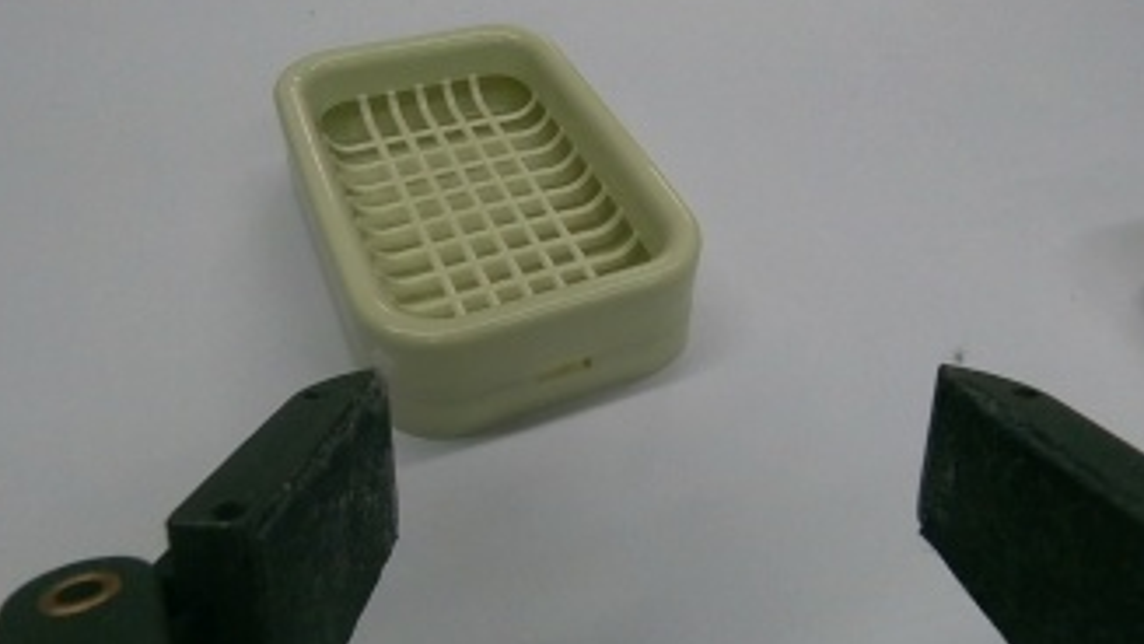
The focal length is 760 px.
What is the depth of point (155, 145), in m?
0.241
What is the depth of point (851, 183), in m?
0.248
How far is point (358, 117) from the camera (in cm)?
23.0
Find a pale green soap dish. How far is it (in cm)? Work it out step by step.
Pixel: (505, 232)
Edges: (327, 265), (646, 159)
Size in the image = √((646 - 327)² + (265 - 159)²) = 336 px
Real size ≈ 8.4 cm
Depth = focal length · real size / size in the image = 760 · 8.4 / 336 = 19.0 cm
